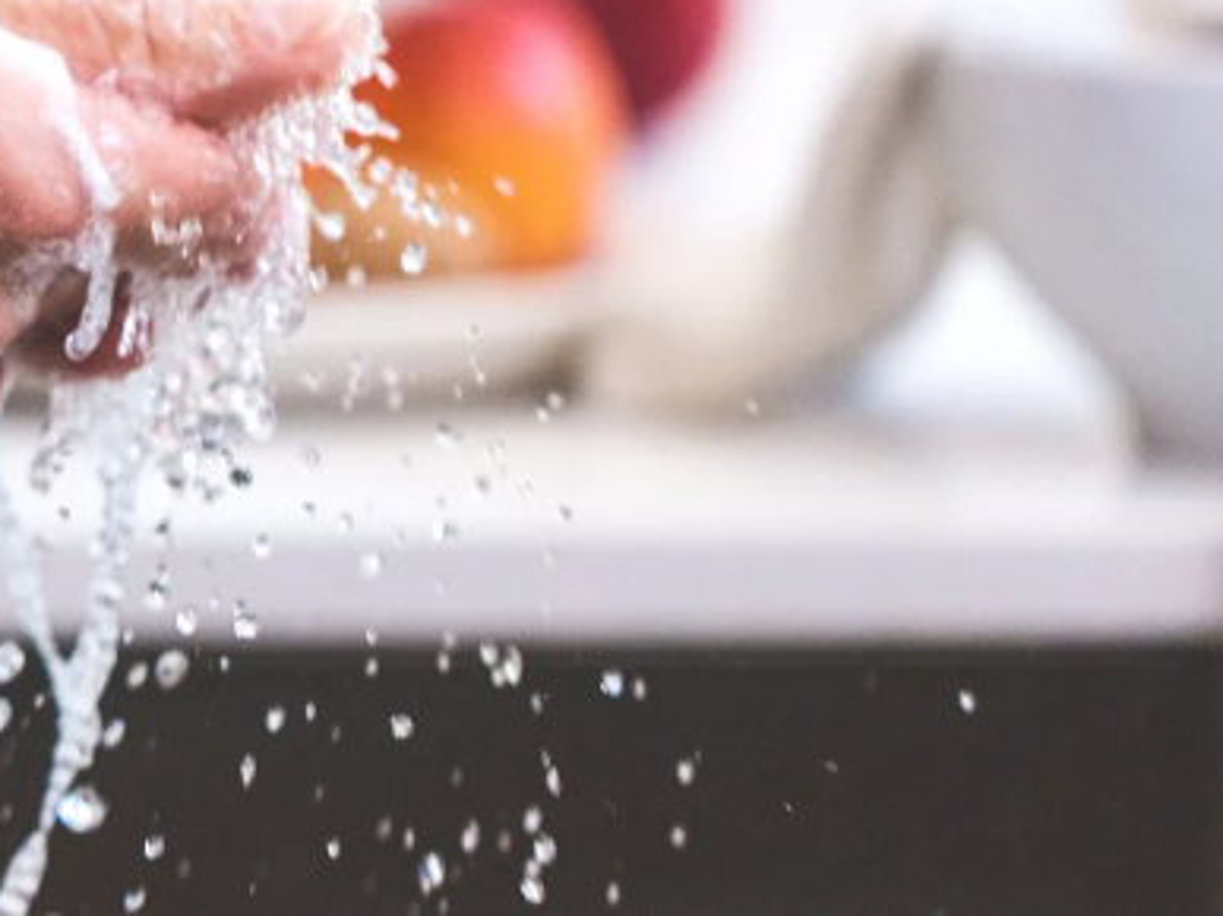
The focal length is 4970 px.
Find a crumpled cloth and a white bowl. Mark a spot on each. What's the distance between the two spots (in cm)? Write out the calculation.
Crumpled cloth: at (797, 263), depth: about 104.7 cm
White bowl: at (1177, 254), depth: about 98.9 cm
Gap across the image: about 6.8 cm
Depth gap = 104.7 - 98.9 = 5.8 cm
Distance = sqrt(gap across the image^2 + depth gap^2) = sqrt(6.8^2 + 5.8^2) = 8.9 cm
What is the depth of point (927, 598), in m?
0.95
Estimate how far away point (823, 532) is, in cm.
95.2
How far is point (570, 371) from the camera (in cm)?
106.9
